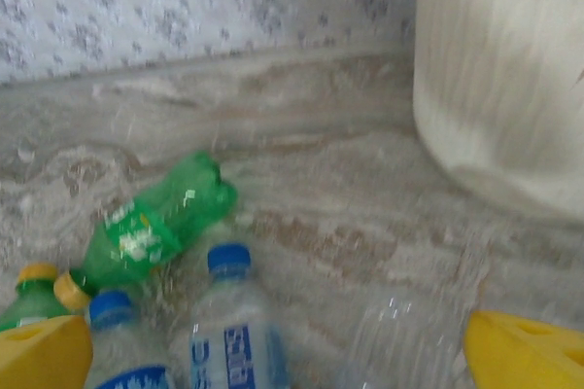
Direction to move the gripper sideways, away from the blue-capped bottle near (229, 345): right.
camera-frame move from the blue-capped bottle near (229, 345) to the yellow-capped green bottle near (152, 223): 6.5 centimetres left, 7.0 centimetres up and 5.6 centimetres forward
